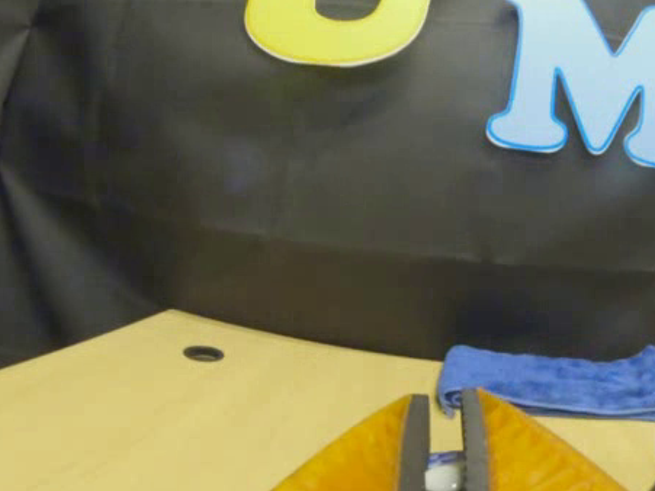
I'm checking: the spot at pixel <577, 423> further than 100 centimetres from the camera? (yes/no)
no
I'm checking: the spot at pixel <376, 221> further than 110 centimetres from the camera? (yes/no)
no
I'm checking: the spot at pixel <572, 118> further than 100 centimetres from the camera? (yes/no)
no
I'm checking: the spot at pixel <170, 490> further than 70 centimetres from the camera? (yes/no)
no
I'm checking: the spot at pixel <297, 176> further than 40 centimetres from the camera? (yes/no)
yes
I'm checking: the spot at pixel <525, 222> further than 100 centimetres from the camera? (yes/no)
no
